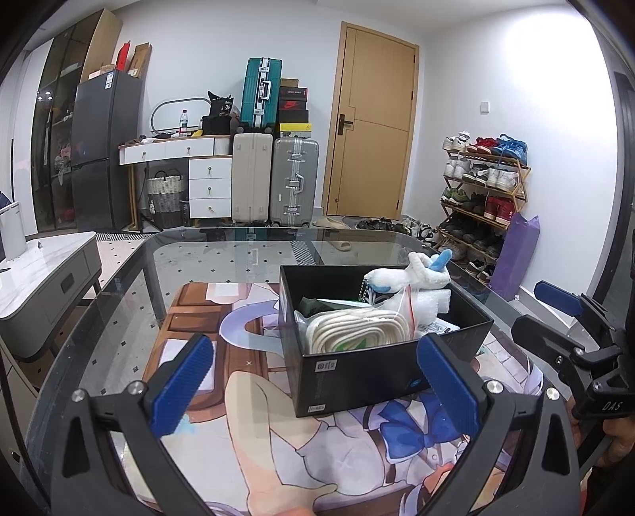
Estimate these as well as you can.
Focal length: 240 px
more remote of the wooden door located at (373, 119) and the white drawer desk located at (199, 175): the wooden door
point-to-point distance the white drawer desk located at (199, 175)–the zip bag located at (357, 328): 1.86 m
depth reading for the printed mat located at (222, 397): 0.17 m
